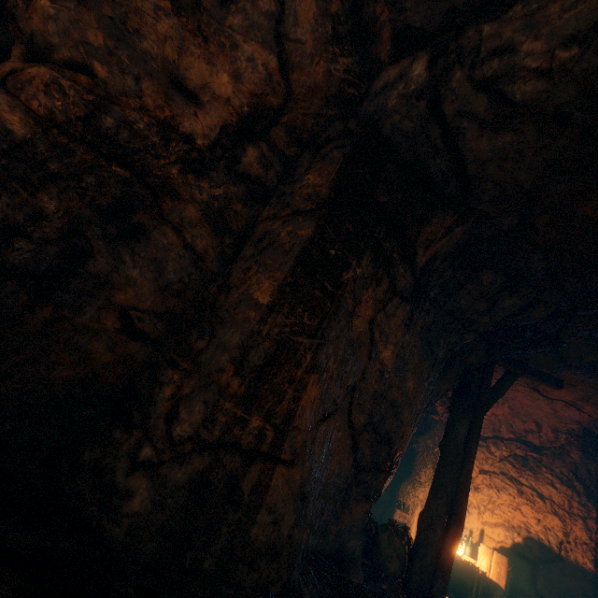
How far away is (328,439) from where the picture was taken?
3.38 m

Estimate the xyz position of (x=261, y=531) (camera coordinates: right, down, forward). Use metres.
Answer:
(-0.27, 1.64, 2.12)

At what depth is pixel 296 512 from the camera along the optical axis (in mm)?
2377

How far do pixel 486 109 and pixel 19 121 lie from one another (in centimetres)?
399

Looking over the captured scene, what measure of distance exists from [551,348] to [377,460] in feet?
12.4

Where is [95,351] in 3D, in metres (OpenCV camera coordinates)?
(-1.94, 0.51, 2.86)

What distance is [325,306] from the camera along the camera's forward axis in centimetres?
292

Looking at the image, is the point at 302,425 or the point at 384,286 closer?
the point at 302,425

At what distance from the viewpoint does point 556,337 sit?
5.17 meters

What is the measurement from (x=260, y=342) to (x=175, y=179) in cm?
204

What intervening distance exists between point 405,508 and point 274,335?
927 centimetres

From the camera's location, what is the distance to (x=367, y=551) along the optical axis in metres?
4.87

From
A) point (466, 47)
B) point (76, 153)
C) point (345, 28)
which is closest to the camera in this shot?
point (76, 153)

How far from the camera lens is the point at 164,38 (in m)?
2.94

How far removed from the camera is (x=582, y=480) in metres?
7.41

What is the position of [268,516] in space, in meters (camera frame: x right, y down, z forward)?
(-0.22, 1.58, 2.17)

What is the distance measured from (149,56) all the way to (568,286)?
571 cm

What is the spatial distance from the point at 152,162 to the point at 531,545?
1127cm

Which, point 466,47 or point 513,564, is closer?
point 466,47

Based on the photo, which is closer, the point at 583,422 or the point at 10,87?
the point at 10,87

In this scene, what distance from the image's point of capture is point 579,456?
24.4 ft

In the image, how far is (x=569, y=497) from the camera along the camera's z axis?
24.1 feet

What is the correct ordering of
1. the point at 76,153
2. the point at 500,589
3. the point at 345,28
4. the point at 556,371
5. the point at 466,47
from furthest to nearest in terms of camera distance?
the point at 500,589, the point at 556,371, the point at 345,28, the point at 466,47, the point at 76,153
